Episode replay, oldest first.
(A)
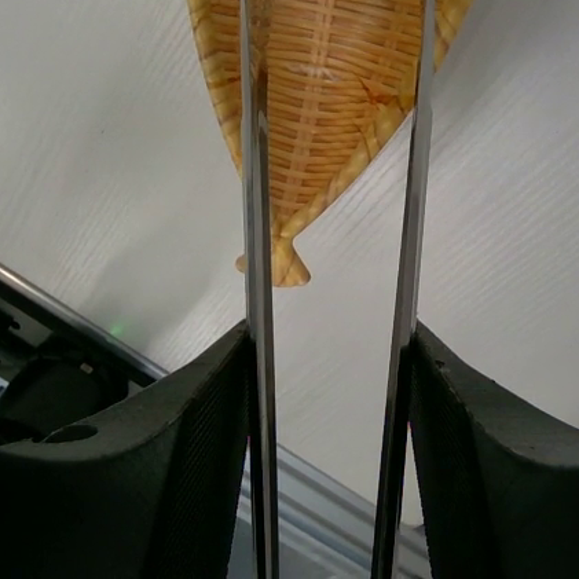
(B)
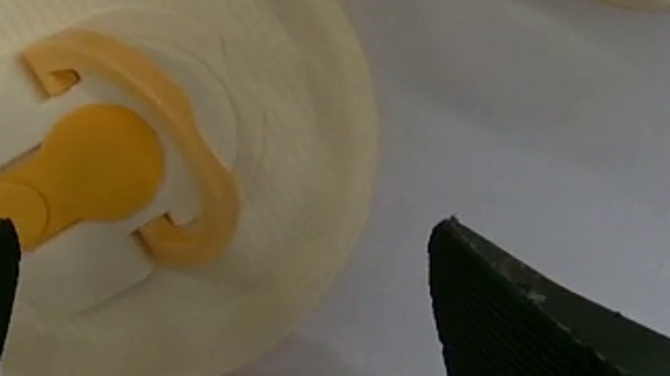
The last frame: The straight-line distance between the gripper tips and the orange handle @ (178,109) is one inch.
